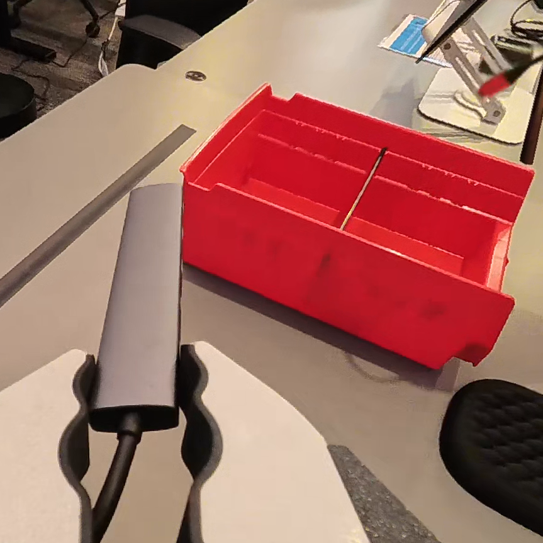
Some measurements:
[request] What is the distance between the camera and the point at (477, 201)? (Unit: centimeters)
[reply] 62.1
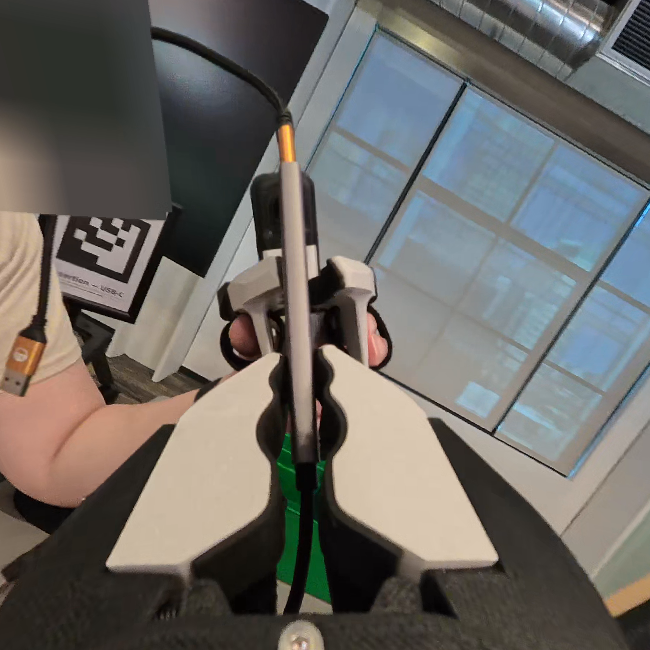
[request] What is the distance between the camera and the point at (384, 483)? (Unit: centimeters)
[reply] 7.5
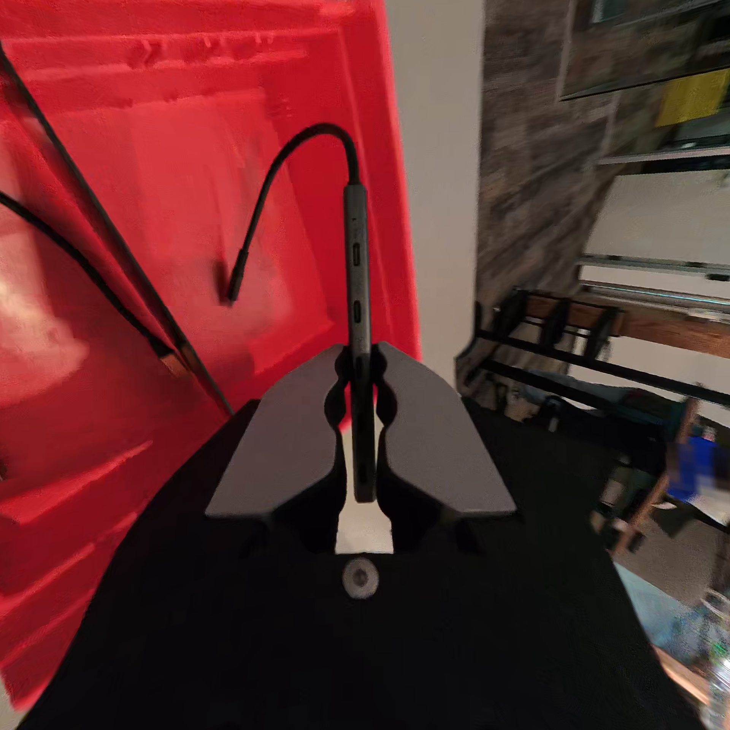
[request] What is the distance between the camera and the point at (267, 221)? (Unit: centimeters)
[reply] 23.3
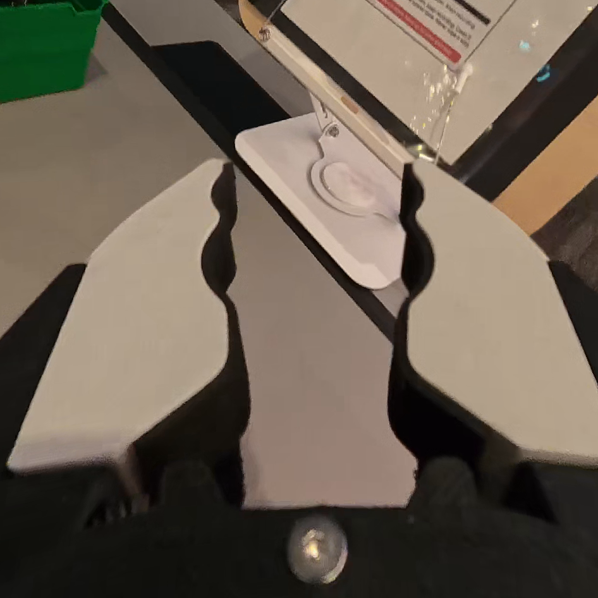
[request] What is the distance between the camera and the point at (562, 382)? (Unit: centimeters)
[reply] 7.3
